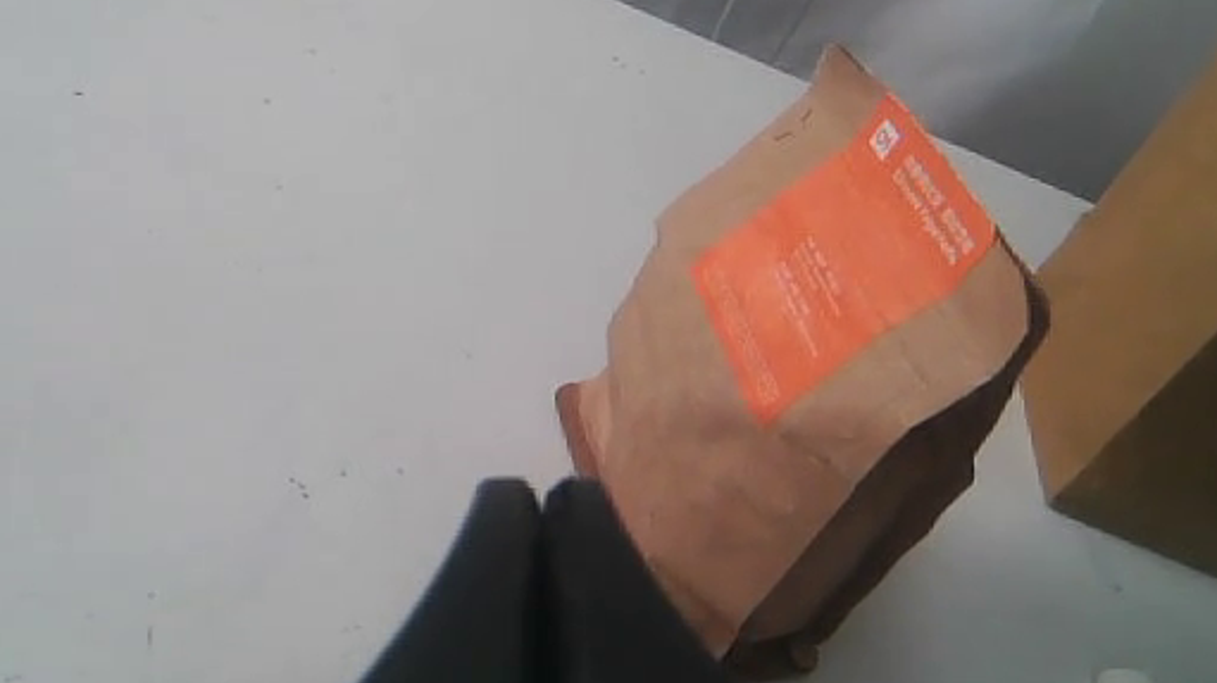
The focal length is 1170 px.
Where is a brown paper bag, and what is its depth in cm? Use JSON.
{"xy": [827, 327], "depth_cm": 33.5}
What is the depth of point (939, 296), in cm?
31.4
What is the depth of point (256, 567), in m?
0.354
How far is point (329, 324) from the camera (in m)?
0.441
